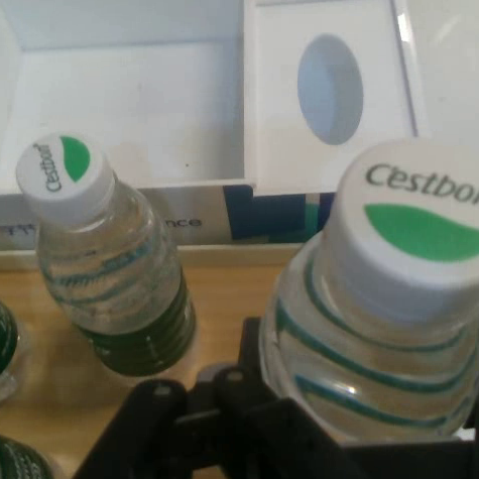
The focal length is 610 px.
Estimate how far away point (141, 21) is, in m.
0.49
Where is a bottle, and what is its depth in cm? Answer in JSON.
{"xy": [108, 261], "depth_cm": 24.5}
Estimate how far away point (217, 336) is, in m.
0.38
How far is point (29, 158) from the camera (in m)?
0.22
